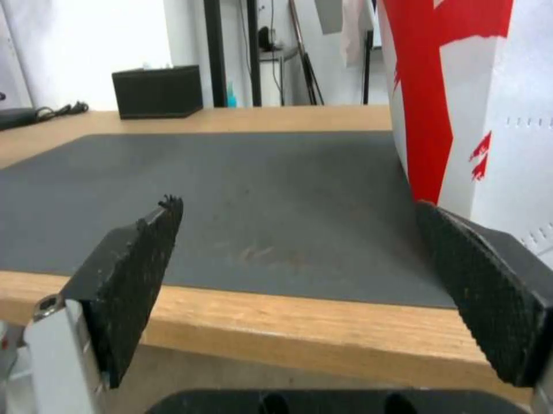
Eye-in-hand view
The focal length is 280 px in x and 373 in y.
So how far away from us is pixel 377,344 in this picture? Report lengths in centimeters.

around 19 centimeters

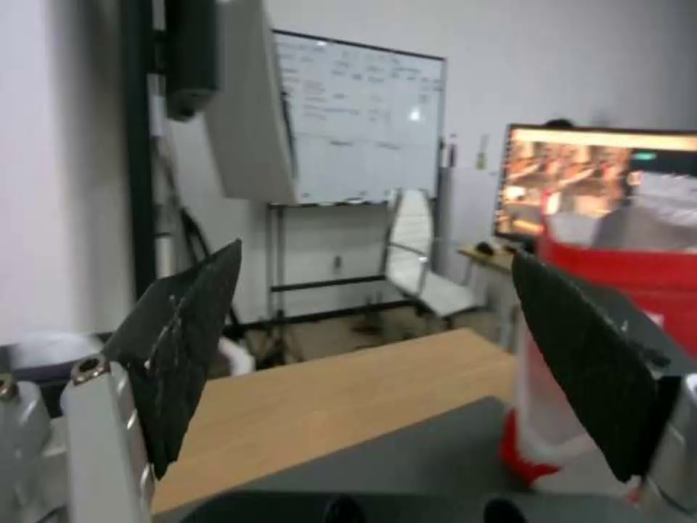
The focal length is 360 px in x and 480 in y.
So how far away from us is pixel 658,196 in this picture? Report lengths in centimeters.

around 54 centimeters

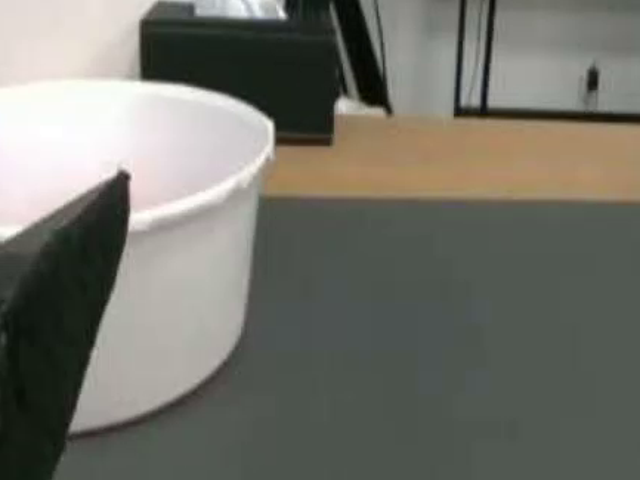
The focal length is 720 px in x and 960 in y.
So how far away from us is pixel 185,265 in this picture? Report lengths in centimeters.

around 35 centimeters

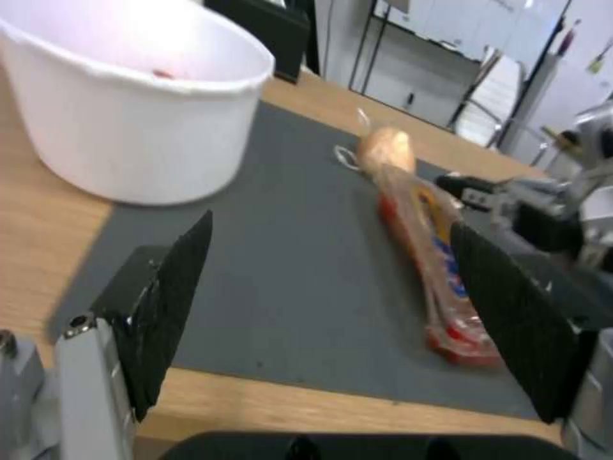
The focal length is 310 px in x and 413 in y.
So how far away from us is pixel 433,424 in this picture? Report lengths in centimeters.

around 22 centimeters

